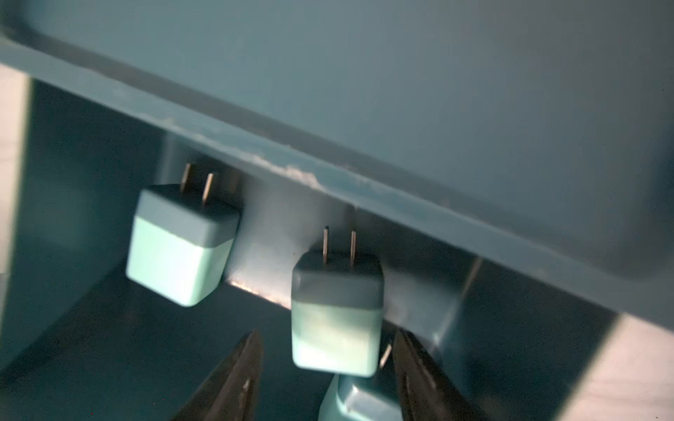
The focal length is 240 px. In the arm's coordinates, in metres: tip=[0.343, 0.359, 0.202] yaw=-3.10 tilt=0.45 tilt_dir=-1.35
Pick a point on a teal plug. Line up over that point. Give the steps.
Teal plug: pixel (335, 313)
Spot straight below the gripper: (331, 338)
Gap right in the image ≈ 0.001 m
Gap up in the image ≈ 0.011 m
Image right, in the arm's axes = (cos(yaw), sin(yaw)) = (cos(-3.10), sin(-3.10)) = (-0.999, -0.042)
Image up, in the arm's axes = (-sin(yaw), cos(yaw)) = (0.042, -0.999)
Move = gap right · image right + gap up · image up = 0.001 · (-0.999, -0.042) + 0.011 · (0.042, -0.999) = (-0.001, -0.011) m
Goal = tip + move = (0.343, 0.359) + (-0.001, -0.011) = (0.342, 0.348) m
Length of the move = √((-0.001)² + (-0.011)²) = 0.011 m
Lined up before the move (within 0.02 m)? 0.011 < 0.02, so yes
